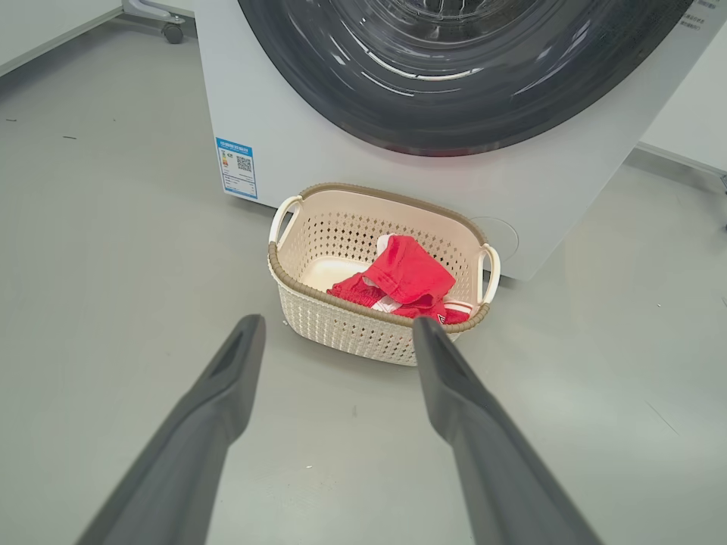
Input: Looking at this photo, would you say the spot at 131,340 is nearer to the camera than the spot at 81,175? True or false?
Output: true
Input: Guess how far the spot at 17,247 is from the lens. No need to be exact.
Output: It's roughly 46 centimetres from the lens.
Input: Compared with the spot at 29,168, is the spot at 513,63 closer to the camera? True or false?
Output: true
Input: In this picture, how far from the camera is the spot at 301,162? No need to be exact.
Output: I'd estimate 58 centimetres.
